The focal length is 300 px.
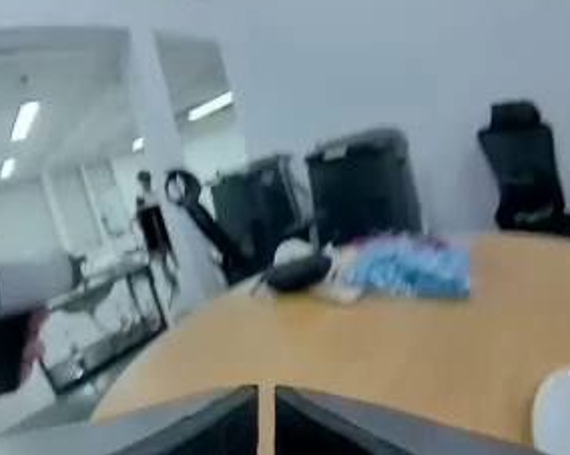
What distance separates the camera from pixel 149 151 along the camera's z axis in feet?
7.021

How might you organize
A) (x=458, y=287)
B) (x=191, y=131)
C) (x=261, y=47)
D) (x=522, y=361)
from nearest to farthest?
(x=522, y=361), (x=458, y=287), (x=261, y=47), (x=191, y=131)

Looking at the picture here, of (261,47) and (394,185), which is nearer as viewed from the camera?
(394,185)

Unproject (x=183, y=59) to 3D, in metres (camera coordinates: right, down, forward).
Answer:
(-1.002, -1.703, 2.736)

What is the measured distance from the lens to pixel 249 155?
107.53 inches

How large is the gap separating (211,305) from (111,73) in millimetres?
2885

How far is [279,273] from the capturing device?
64.4cm

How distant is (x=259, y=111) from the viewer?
2541mm

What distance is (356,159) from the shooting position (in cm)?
157.6

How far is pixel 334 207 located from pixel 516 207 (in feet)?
3.392

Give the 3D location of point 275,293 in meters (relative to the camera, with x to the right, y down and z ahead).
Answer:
(-0.020, 0.150, 0.673)

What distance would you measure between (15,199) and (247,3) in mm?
4481

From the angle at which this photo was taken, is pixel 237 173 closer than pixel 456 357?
No

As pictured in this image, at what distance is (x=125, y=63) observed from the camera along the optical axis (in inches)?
78.84

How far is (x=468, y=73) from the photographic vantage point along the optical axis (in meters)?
1.676

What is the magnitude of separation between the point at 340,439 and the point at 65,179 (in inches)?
233.22

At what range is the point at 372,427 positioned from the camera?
2.92 inches

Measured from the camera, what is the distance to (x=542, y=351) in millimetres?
305

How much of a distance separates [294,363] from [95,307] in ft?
6.300

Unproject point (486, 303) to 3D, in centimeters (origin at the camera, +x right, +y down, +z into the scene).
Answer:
(33.4, 12.3, 44.1)

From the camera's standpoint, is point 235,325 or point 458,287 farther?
point 235,325

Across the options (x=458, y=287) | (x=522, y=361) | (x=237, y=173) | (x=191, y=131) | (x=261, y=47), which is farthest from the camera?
(x=191, y=131)

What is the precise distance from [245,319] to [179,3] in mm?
2774
